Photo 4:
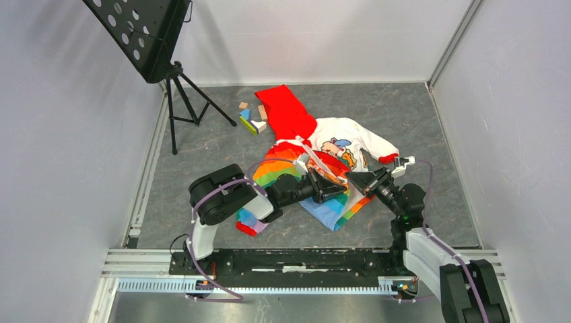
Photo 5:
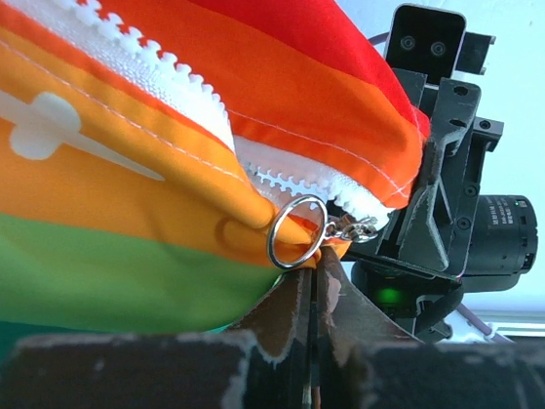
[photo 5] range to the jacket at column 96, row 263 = 125 millimetres
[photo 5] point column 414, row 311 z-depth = 290 millimetres
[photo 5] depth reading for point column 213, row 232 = 124 millimetres
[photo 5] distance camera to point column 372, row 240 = 182 millimetres
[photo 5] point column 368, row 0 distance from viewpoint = 508 millimetres
